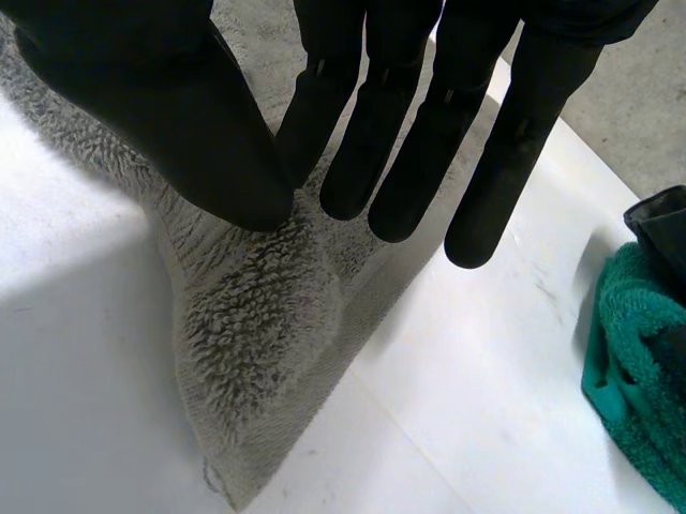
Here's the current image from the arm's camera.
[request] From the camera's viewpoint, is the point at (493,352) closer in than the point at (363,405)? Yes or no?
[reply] no
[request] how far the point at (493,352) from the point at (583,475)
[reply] ~0.066 meters
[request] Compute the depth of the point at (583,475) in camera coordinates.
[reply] The depth is 0.189 meters.
